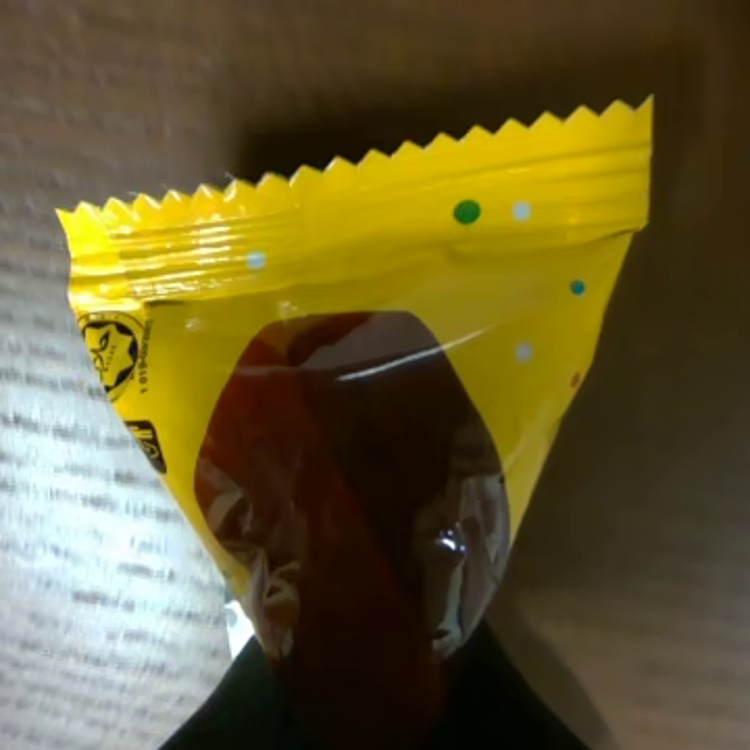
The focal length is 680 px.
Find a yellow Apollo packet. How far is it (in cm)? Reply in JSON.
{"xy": [340, 315], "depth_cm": 6.9}
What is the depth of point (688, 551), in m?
0.098
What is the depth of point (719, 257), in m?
0.087
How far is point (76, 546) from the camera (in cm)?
9.9
